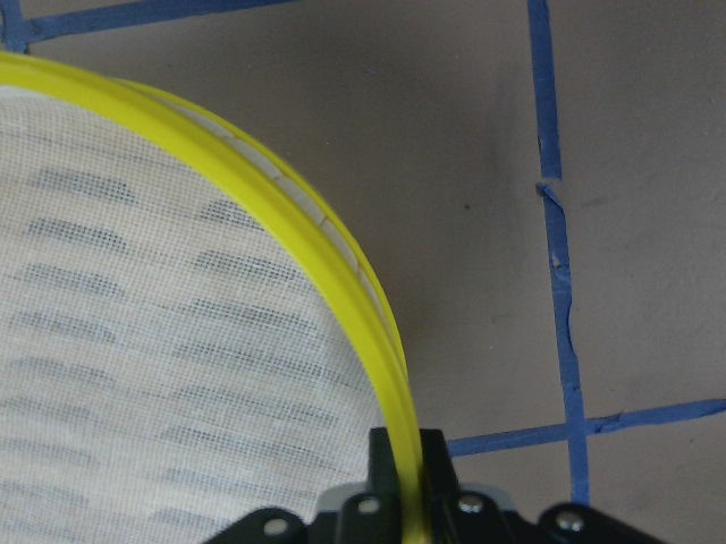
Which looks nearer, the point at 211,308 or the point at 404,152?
the point at 211,308

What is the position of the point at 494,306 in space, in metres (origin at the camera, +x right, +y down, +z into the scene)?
(0.066, 0.017, 0.267)

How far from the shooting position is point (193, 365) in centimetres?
16.3

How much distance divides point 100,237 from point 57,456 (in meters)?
0.077

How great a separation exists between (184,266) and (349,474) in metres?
0.082

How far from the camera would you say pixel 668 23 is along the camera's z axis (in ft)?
0.798

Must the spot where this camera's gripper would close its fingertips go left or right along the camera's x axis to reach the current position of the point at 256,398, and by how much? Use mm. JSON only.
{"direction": "left", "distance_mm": 46}

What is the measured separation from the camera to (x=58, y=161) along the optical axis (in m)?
0.146

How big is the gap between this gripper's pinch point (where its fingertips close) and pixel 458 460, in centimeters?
13.6

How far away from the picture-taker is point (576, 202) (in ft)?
0.847

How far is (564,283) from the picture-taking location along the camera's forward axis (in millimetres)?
266

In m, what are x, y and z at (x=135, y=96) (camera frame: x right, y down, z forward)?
(-0.051, -0.040, 0.117)

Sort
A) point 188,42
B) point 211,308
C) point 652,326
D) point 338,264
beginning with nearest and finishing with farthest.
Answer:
point 338,264 < point 211,308 < point 188,42 < point 652,326

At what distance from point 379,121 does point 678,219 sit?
0.156 meters

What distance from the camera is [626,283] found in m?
0.267

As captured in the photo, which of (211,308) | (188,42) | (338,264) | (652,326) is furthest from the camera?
(652,326)

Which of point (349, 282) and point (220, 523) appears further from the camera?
point (220, 523)

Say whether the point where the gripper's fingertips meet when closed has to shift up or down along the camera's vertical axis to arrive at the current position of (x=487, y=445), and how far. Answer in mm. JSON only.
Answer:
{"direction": "down", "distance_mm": 35}

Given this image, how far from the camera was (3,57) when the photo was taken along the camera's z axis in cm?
12.1

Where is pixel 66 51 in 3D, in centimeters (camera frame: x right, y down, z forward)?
(-13.6, -10.2, 23.9)

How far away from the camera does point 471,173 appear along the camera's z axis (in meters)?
0.254

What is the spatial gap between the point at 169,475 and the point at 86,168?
100 mm

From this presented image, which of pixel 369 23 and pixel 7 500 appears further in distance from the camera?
pixel 369 23

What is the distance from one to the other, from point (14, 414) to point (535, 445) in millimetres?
239

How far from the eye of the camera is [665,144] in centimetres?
25.4

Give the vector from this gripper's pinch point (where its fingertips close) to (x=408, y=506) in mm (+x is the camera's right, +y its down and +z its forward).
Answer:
(-1, 1, -28)
